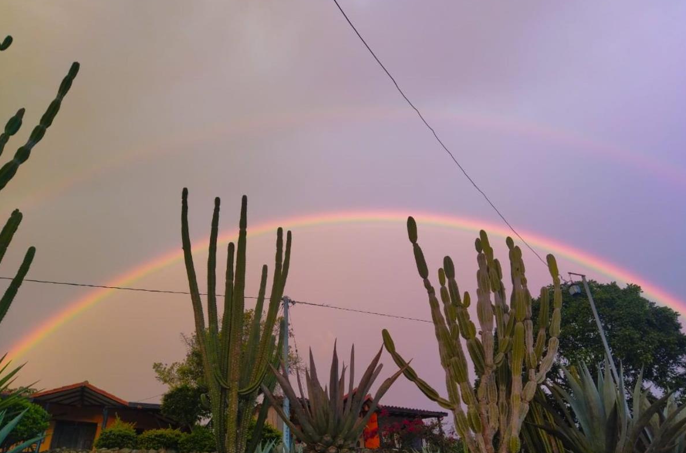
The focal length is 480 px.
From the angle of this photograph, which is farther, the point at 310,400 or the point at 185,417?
the point at 185,417

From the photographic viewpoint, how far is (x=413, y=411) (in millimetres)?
25105

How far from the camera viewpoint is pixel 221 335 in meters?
5.29

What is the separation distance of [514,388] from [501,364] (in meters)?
0.47

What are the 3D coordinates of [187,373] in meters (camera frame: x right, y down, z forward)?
(-7.62, 7.19, 23.70)

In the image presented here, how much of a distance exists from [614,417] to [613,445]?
30 cm

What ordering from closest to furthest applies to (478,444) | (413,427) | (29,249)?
1. (29,249)
2. (478,444)
3. (413,427)

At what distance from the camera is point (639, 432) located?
4425mm

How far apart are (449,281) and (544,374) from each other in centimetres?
155

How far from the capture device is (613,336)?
24.7 metres

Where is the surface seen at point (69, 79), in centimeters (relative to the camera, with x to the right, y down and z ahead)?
(-203, -109, 363)

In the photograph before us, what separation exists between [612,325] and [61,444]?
88.1ft

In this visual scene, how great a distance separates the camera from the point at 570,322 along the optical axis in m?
25.5

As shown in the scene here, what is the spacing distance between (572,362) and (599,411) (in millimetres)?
21163

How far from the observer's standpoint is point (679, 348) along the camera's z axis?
80.9 feet

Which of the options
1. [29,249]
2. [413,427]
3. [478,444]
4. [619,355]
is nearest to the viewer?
[29,249]

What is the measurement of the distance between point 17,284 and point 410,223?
15.1 feet

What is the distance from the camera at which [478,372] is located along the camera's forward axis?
5634 mm

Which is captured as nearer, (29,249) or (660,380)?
(29,249)

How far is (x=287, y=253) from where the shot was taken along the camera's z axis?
246 inches

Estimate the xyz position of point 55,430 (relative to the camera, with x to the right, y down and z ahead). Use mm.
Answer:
(-12135, 8626, 20589)

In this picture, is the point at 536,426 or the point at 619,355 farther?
the point at 619,355

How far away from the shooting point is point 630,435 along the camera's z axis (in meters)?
4.47
